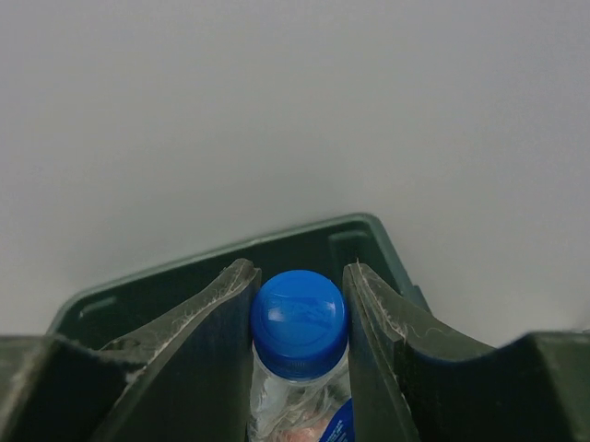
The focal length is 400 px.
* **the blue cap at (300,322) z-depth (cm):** 11.2
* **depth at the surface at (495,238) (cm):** 45.0
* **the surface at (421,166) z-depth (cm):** 38.5
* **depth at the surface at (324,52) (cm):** 32.0
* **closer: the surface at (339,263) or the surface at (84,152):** surface at (84,152)
